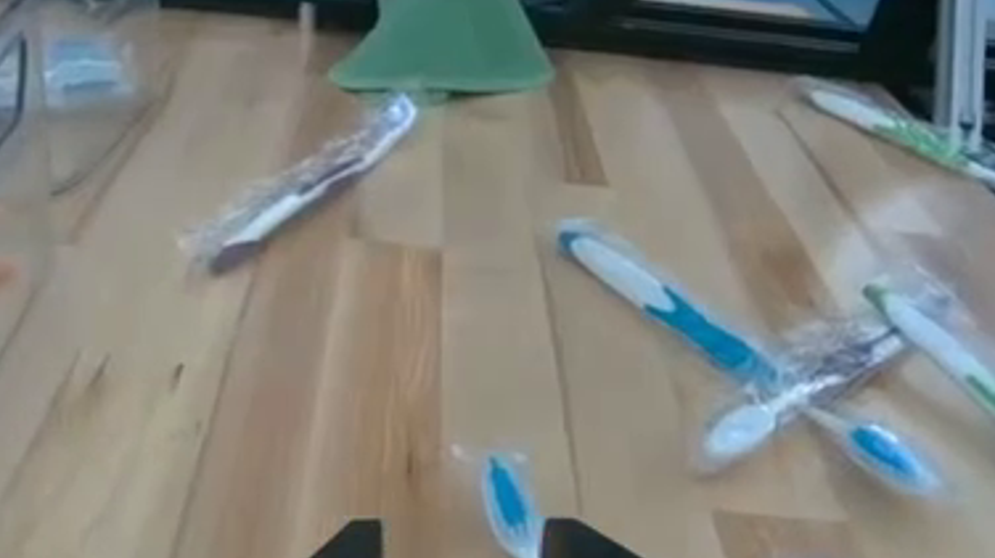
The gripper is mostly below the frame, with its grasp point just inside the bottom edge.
how much to nudge the hand left or right for the blue toothbrush at pixel (599, 252)
[centimetres] Format: JSON Count right as positive. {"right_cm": 7.8}
Would moving the gripper 50 centimetres in its pointing direction leave it still before the blue toothbrush at pixel (599, 252)? Format: JSON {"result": false}
